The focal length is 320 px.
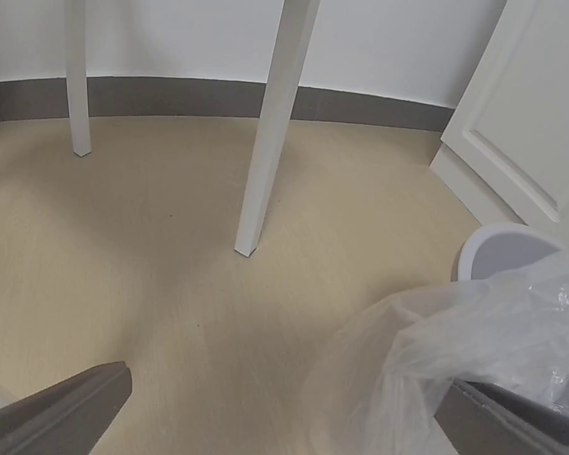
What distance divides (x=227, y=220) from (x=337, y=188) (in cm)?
25.0

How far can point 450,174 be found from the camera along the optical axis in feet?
2.47

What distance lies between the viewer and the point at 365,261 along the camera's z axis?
0.52 meters

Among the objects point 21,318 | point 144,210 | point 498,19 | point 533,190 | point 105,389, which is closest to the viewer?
point 105,389

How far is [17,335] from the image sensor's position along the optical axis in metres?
0.30

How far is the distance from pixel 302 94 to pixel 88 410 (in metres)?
0.80

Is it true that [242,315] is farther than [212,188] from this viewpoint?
No

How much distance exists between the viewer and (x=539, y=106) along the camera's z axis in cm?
50.4

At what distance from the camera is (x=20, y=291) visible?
1.090ft

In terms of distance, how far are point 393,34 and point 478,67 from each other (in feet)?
0.75

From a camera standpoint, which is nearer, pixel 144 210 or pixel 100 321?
pixel 100 321

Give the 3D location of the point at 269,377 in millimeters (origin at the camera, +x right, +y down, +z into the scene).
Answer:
(-16, 171, 352)

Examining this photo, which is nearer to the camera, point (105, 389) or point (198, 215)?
point (105, 389)

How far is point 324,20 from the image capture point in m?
0.64

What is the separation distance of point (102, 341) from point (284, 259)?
0.27m

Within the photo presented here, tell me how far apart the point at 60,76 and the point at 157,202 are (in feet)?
1.24

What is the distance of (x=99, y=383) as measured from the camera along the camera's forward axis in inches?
3.08

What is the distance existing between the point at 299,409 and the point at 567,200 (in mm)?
575

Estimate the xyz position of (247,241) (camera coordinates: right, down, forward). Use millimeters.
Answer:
(-51, 20, 448)

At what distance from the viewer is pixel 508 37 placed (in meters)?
0.53

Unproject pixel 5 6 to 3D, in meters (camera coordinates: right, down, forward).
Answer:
(-0.522, -0.410, 0.401)

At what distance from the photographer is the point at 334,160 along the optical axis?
2.355 ft

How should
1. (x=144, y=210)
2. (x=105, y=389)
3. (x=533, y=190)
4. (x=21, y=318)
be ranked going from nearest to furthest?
(x=105, y=389)
(x=21, y=318)
(x=144, y=210)
(x=533, y=190)
